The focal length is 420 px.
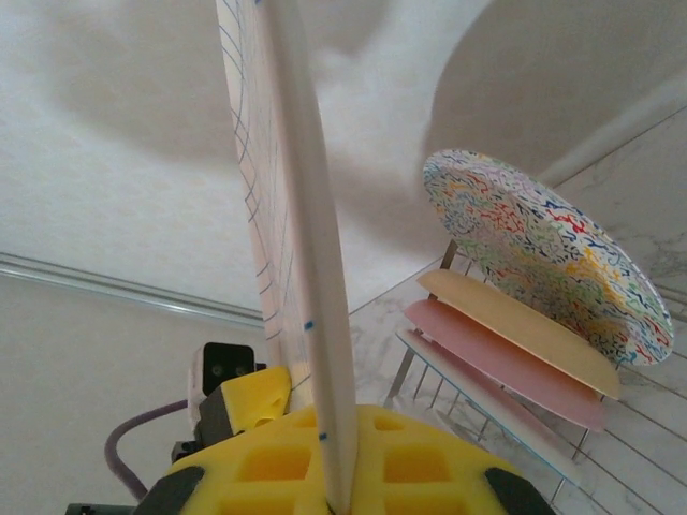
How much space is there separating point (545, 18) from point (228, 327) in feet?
2.690

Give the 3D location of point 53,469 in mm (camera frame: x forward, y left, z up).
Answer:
(694, 481, -346)

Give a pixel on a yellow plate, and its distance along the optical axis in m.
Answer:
(515,322), 0.312 m

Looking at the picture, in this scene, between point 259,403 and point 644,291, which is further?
point 644,291

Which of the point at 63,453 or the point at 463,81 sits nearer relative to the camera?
the point at 463,81

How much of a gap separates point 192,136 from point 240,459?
46.1 cm

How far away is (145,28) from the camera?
1.154 ft

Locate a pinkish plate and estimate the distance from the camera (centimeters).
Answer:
[499, 369], 31.1 centimeters

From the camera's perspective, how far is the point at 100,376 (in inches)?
31.00

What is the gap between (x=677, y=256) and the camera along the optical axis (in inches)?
15.19

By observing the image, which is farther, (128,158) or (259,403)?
(128,158)

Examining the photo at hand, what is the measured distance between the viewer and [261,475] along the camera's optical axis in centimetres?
7.1

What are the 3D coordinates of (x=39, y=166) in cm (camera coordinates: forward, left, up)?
(52.3, 38.0, 11.8)

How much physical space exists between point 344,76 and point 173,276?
22.29 inches

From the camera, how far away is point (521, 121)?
437 millimetres

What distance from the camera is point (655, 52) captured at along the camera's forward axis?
0.365 m

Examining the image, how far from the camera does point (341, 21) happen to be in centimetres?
34.7

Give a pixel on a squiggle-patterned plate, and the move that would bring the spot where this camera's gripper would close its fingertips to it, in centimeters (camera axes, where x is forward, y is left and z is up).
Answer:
(537, 247), offset (26.5, -16.5, 4.8)

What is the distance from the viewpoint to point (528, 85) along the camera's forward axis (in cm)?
39.7

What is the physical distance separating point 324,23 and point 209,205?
0.314 m
